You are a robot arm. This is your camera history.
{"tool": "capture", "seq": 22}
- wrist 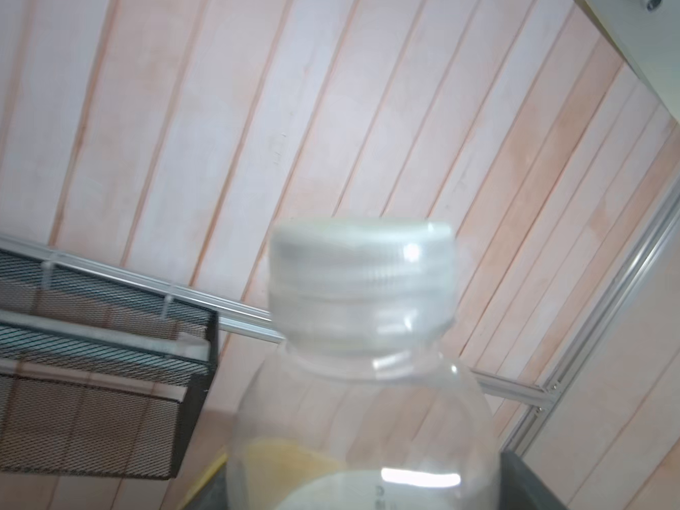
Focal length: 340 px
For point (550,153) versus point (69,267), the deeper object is point (550,153).
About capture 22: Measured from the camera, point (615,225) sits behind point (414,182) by 127 millimeters.
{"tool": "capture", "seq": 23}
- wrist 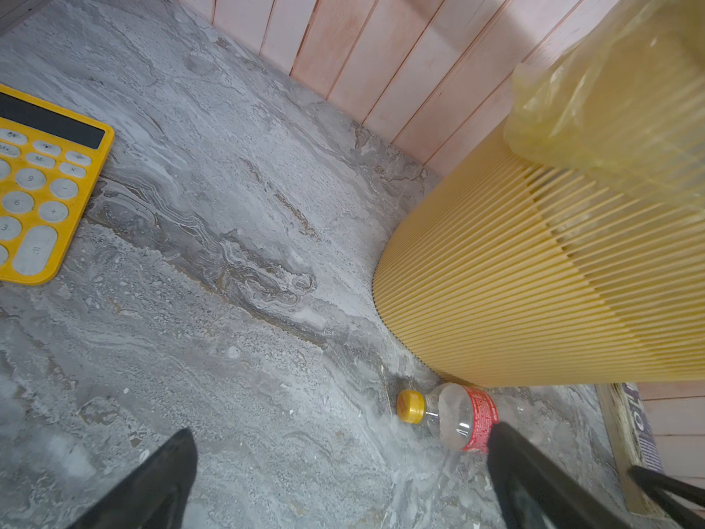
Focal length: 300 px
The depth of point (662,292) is 177 millimeters.
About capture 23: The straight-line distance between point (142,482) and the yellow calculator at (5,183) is 259 millimeters.
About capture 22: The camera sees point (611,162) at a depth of 589 millimeters.
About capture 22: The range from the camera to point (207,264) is 453 millimeters.
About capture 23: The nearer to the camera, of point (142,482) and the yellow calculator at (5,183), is point (142,482).
